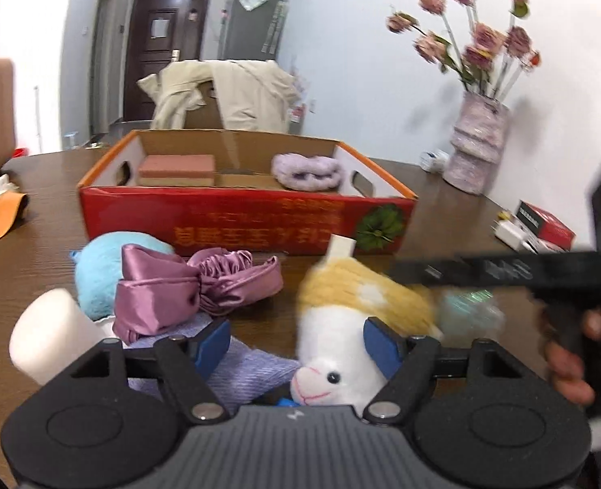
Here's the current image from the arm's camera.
Question: Tell me how far into the scene pixel <495, 105> sits, measured from the camera. Report lengths in mm. A rough figure will do. Answer in a sentence.
Answer: Along the camera's viewing axis, pixel <495, 105> is 524mm out.

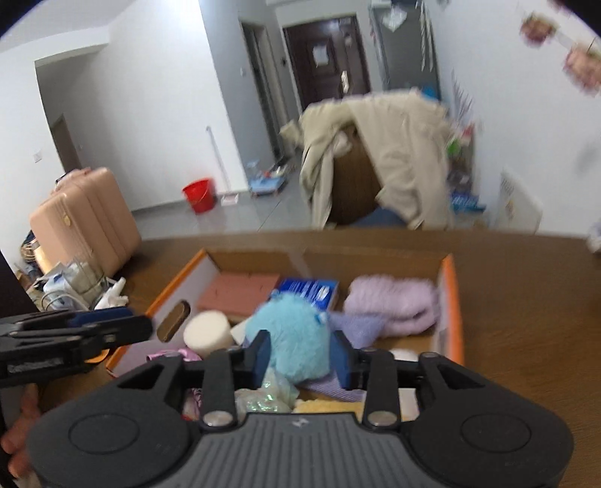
Question: Tell me how far into the scene pixel <284, 35> sits, measured from the camera. Report lengths in mm. A rough figure will do. Answer in a sentence.
Answer: Along the camera's viewing axis, pixel <284, 35> is 3230mm out.

